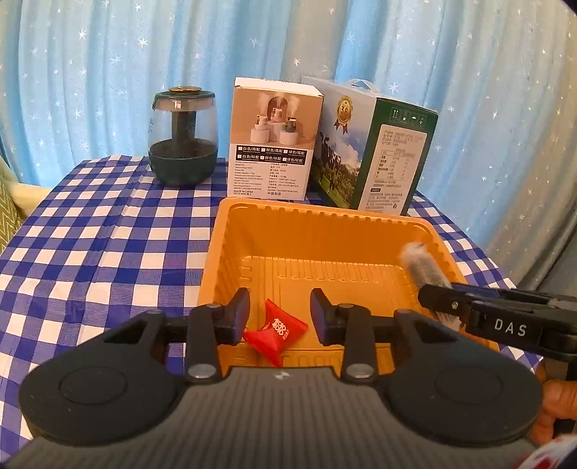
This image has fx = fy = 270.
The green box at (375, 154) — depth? 13.7 inches
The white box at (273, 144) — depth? 15.6 inches
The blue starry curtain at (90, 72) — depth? 21.6 inches
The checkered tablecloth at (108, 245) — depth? 11.6 inches
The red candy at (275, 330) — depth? 8.5 inches
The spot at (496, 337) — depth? 4.4 inches
